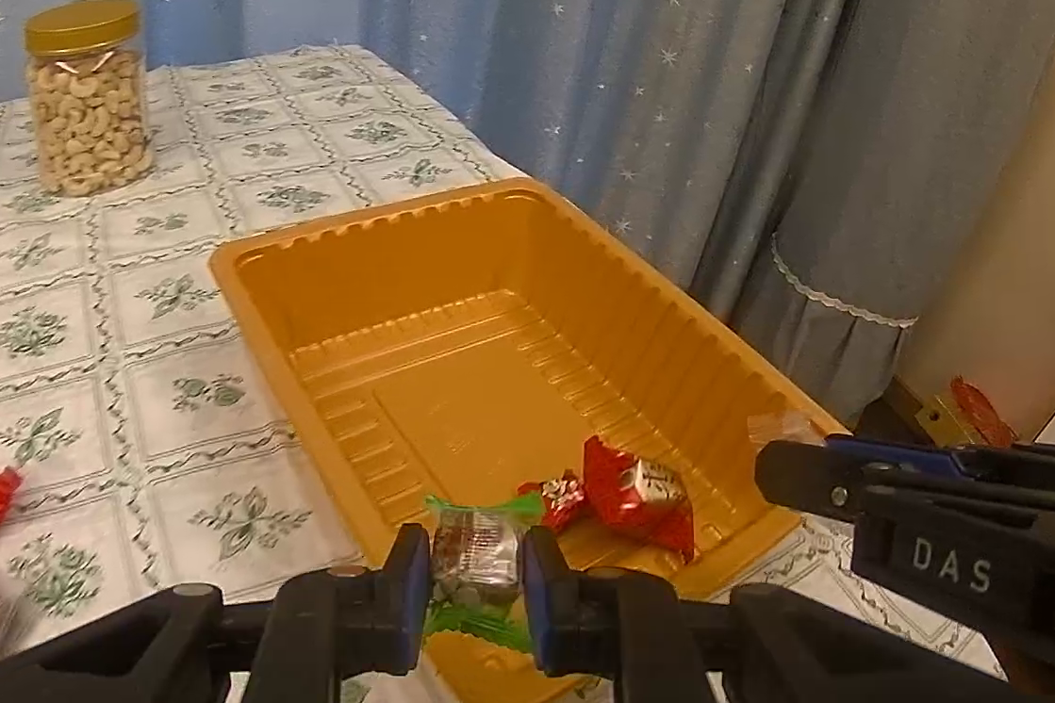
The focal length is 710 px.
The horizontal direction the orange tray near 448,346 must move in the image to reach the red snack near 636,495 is right.
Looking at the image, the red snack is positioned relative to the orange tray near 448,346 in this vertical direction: down.
